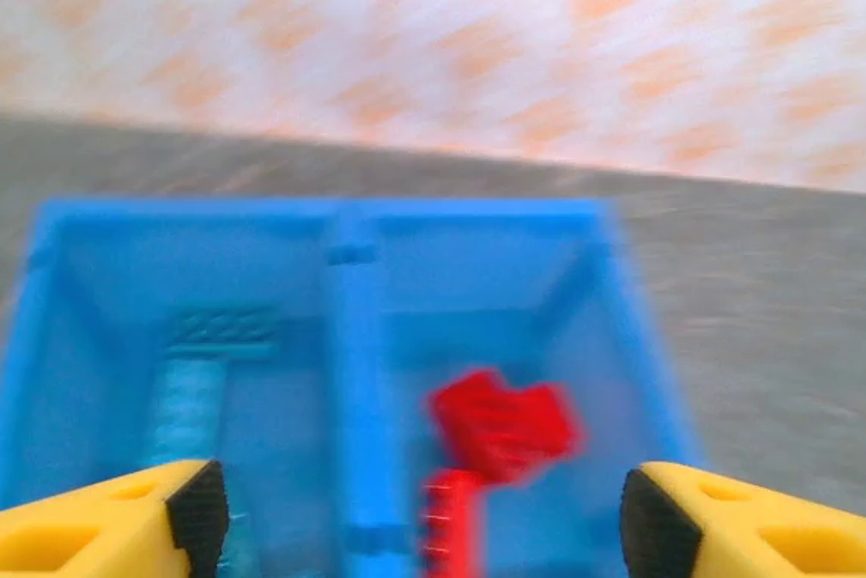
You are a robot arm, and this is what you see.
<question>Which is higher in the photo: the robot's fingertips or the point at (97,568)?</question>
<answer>The robot's fingertips</answer>
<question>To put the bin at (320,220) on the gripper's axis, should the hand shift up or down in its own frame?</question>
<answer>Down</answer>
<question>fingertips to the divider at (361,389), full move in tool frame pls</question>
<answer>Left by 1.1 inches, down by 3.7 inches and forward by 5.8 inches</answer>
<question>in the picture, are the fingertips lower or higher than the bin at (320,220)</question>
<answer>Lower</answer>
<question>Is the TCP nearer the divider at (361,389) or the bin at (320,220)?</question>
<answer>The divider</answer>
